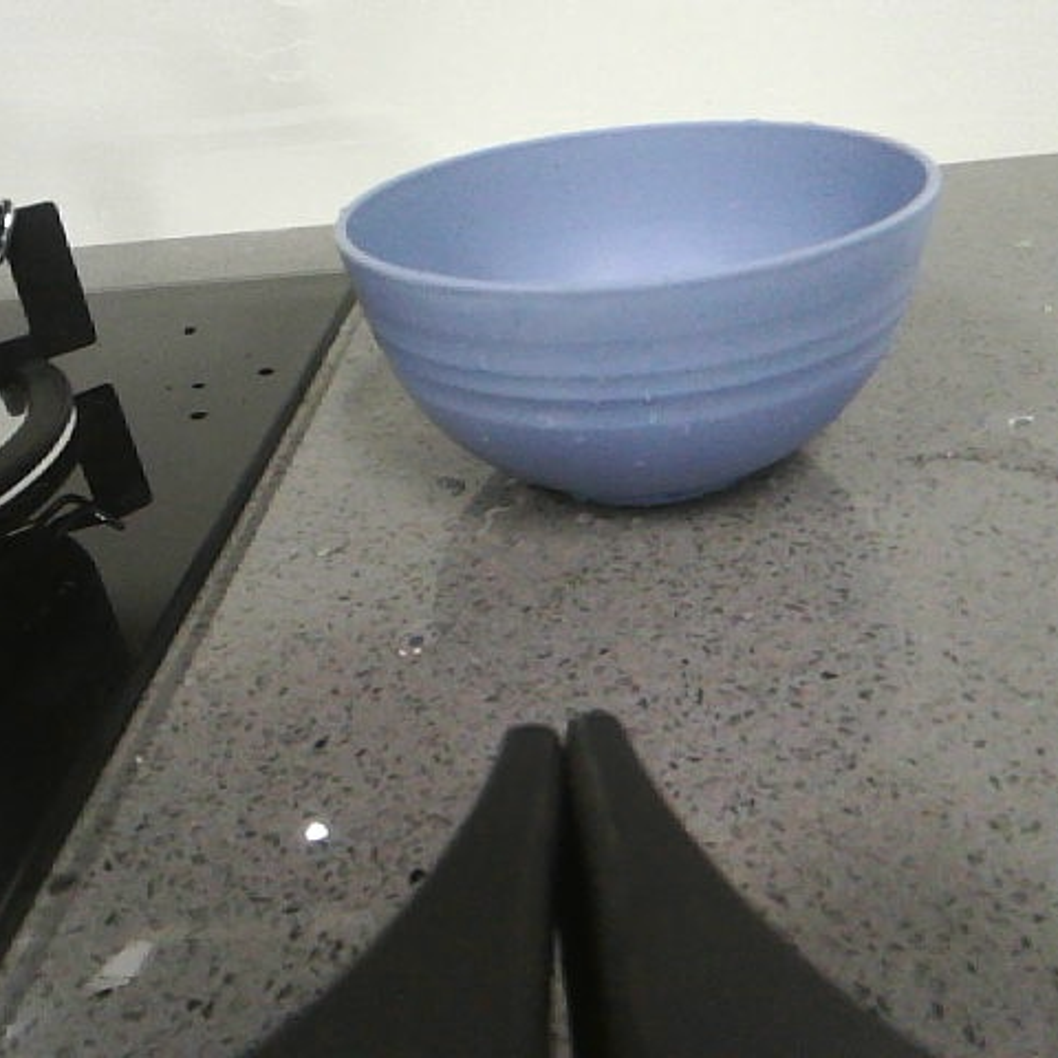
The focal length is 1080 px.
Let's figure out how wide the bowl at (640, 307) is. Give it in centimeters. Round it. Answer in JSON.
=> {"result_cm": 13}
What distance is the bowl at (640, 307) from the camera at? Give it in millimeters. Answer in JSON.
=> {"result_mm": 214}
